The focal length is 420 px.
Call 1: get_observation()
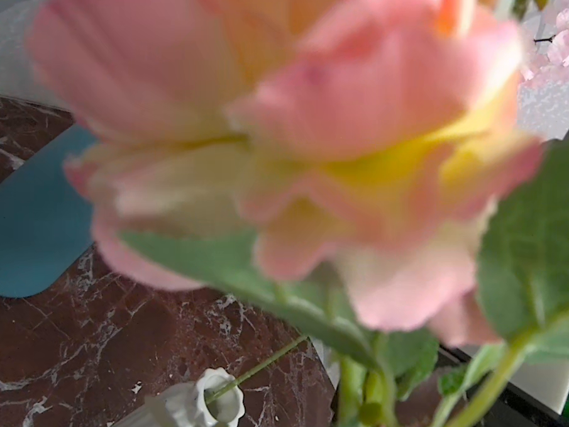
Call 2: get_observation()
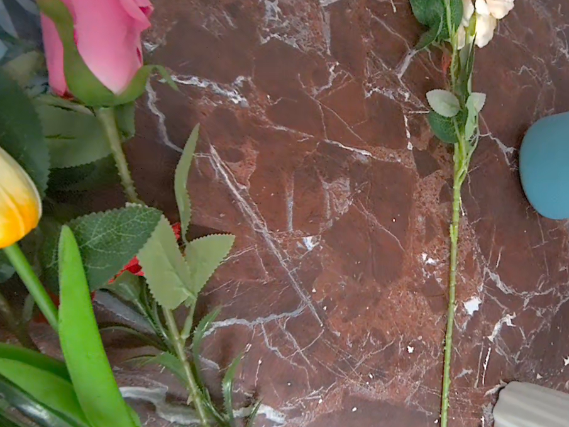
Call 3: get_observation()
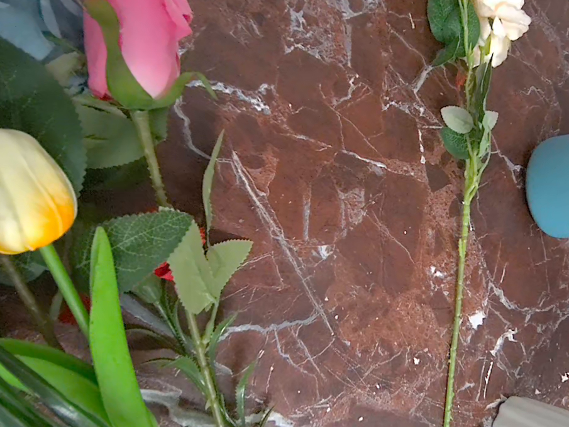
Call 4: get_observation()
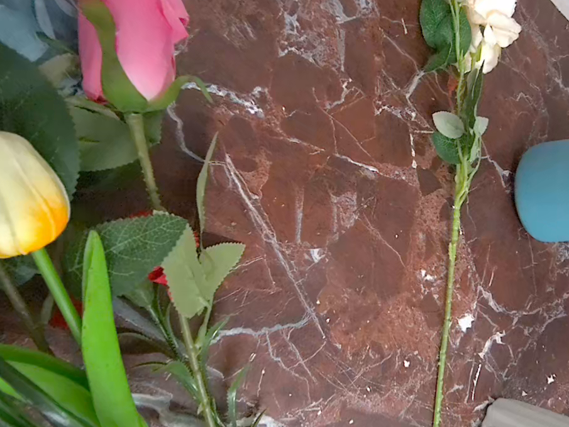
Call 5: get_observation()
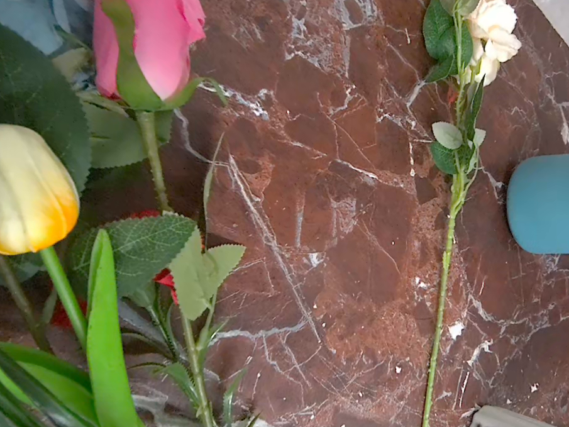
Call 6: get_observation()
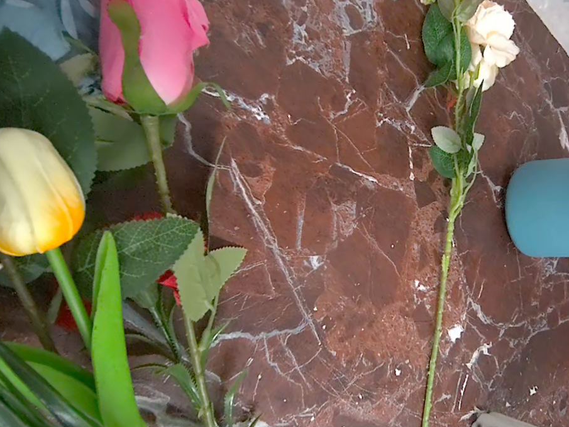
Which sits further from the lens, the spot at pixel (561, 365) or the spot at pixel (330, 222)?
The spot at pixel (561, 365).
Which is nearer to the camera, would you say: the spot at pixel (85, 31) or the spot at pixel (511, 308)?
The spot at pixel (85, 31).
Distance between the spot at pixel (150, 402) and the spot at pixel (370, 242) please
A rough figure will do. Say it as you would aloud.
One hundred eighty-six millimetres.
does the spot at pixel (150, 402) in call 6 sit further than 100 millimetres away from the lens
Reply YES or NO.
YES.
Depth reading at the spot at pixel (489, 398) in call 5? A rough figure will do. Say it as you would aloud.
Four hundred six millimetres.
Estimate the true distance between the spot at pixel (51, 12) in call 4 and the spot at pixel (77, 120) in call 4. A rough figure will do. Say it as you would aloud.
Forty-four millimetres.
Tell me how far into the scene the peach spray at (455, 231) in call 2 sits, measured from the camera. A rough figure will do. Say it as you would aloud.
Three hundred fifty-two millimetres.
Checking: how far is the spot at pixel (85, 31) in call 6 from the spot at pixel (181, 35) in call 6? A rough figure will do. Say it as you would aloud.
Forty-one millimetres.
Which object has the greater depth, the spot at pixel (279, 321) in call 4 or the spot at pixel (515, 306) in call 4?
The spot at pixel (515, 306) in call 4.
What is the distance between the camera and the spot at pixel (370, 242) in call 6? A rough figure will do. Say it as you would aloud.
Three hundred forty-two millimetres.
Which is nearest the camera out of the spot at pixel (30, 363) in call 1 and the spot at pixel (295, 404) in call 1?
The spot at pixel (30, 363) in call 1.
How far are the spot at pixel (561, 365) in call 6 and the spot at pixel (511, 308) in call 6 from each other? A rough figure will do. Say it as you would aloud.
One hundred thirty-four millimetres.
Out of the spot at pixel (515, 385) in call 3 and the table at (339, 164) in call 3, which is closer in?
The table at (339, 164) in call 3.
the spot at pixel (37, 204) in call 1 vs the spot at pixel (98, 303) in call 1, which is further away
The spot at pixel (98, 303) in call 1.
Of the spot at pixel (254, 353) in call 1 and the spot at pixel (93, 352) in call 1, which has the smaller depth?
The spot at pixel (93, 352) in call 1.
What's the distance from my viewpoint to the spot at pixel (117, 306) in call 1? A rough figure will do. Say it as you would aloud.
Five hundred eighty-two millimetres.
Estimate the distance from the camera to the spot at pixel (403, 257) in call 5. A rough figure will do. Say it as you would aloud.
Three hundred fifty-six millimetres.
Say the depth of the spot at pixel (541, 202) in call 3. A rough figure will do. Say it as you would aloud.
Three hundred eighty-three millimetres.
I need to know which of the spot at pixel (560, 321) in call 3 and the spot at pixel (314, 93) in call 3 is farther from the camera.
The spot at pixel (560, 321) in call 3.
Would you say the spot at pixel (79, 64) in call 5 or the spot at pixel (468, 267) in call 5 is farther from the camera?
The spot at pixel (468, 267) in call 5.
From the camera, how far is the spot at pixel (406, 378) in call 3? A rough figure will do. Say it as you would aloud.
Three hundred thirty-seven millimetres.
